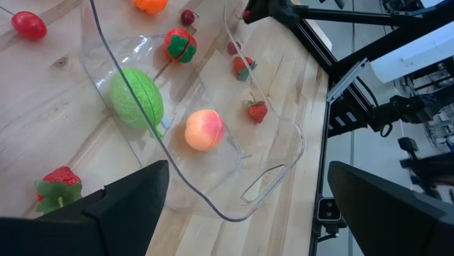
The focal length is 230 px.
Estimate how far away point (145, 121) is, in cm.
24.8
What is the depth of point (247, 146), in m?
0.382
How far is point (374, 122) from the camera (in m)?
0.757
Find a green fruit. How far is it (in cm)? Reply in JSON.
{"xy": [126, 104], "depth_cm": 23.4}
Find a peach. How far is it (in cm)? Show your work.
Pixel: (204, 130)
Endpoints: (204, 109), (204, 151)
Size in the image = 151 - 109 = 42 px
Physical size: about 5.2 cm
Distance = focal length * physical size / size in the image = 230 * 5.2 / 42 = 28.5 cm
